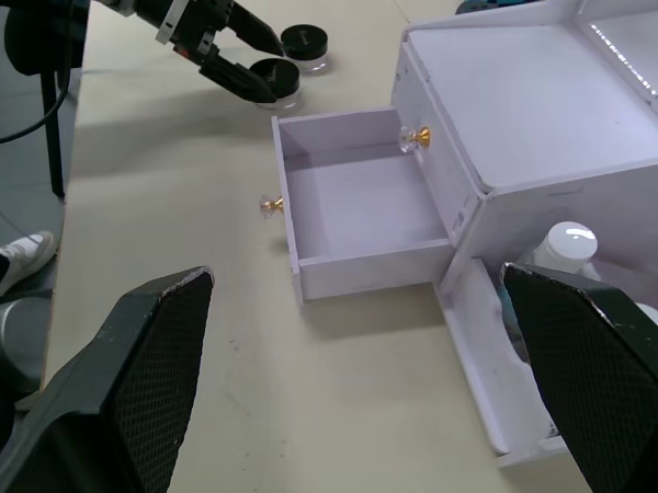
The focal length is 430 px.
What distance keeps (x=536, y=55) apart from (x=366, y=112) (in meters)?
0.126

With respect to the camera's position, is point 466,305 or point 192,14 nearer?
point 466,305

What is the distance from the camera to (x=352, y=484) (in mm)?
254

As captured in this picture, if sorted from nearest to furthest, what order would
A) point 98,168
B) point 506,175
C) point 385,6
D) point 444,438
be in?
1. point 506,175
2. point 444,438
3. point 98,168
4. point 385,6

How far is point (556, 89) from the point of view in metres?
0.274

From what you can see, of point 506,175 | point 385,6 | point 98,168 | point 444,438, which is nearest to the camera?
point 506,175

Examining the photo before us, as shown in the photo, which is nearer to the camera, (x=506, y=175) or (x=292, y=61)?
(x=506, y=175)

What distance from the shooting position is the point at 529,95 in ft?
0.885

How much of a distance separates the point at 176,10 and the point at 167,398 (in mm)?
356

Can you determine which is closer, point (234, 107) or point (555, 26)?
point (555, 26)

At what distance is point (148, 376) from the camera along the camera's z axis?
0.067 metres

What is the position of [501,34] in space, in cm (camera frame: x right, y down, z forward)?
(12.6, -15.5, 31.1)

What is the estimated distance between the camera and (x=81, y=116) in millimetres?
425

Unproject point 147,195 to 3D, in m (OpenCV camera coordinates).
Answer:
(-0.157, -0.044, 0.369)

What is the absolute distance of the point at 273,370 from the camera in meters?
0.289

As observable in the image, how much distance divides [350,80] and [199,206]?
0.733ft

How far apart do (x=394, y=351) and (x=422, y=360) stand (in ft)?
0.066

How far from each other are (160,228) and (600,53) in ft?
1.157

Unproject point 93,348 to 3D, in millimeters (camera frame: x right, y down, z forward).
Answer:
(-35, 15, 63)

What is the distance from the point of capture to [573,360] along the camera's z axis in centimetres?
7.8

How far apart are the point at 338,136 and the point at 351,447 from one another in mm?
235

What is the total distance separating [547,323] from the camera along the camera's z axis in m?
0.087

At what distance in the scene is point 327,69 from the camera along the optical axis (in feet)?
1.563
